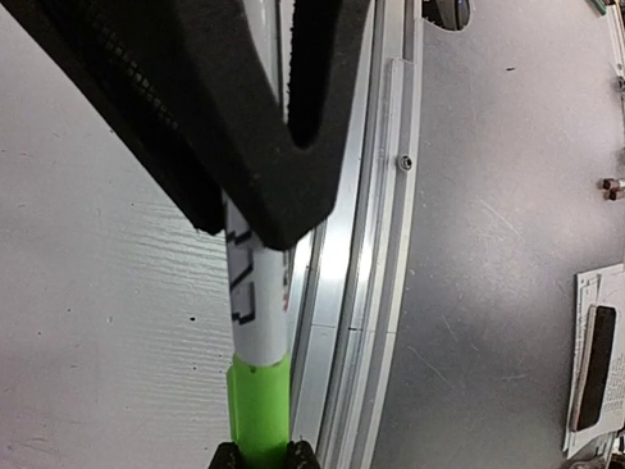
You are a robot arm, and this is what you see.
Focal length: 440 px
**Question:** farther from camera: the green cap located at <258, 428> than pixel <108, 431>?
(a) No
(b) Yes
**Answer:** a

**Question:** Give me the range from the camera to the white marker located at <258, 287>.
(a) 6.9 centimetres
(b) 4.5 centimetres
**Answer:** a

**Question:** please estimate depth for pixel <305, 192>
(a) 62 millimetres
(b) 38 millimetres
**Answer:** a

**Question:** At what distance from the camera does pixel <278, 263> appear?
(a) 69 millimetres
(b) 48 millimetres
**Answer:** a

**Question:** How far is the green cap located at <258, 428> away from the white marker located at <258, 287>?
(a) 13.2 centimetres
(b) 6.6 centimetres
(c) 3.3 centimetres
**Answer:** c

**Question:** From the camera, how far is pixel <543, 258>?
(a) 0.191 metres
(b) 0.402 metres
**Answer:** b

